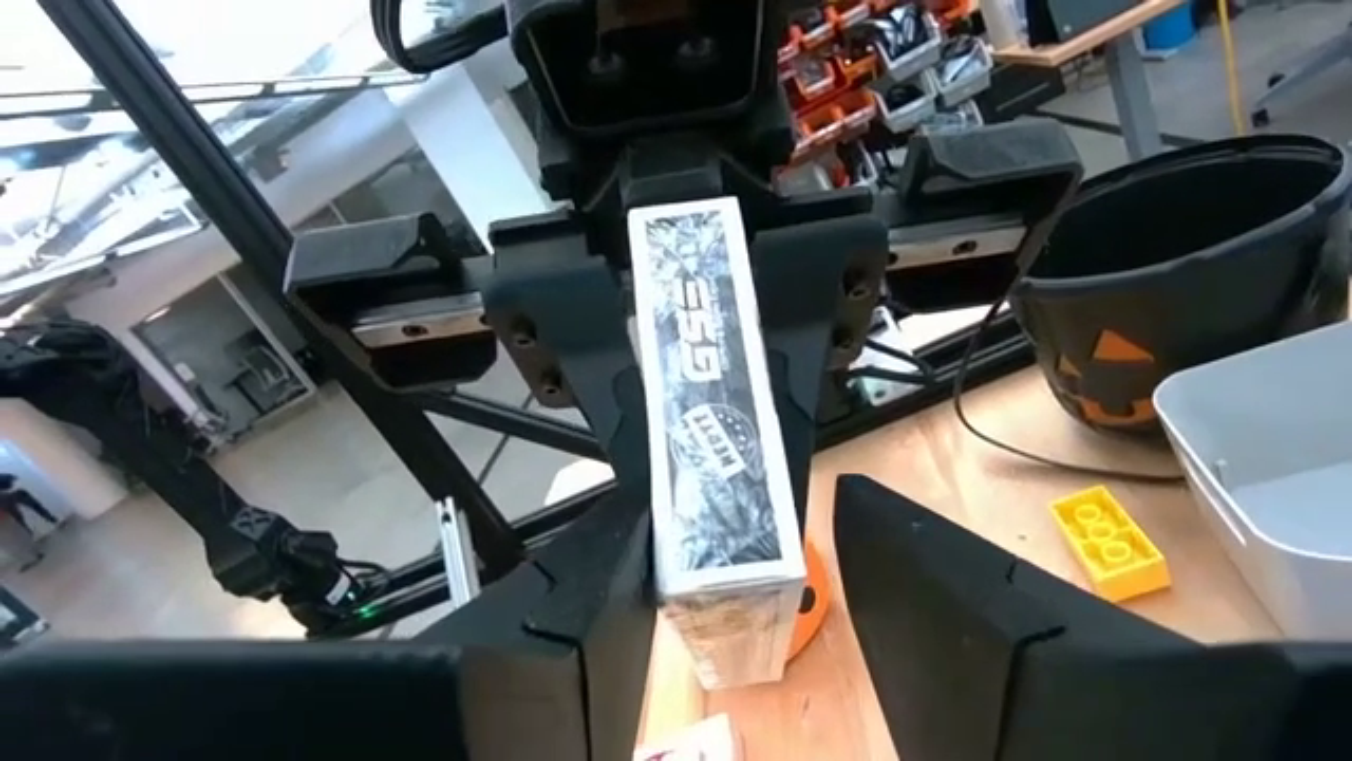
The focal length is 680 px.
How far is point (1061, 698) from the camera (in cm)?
5.2
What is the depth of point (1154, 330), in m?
0.36
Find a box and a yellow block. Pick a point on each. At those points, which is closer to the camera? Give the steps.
Box: pixel (729, 569), depth ≈ 8.9 cm
Yellow block: pixel (1120, 557), depth ≈ 35.3 cm
Compare the depths: 8.9 < 35.3
Closer: box
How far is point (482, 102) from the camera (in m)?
4.73
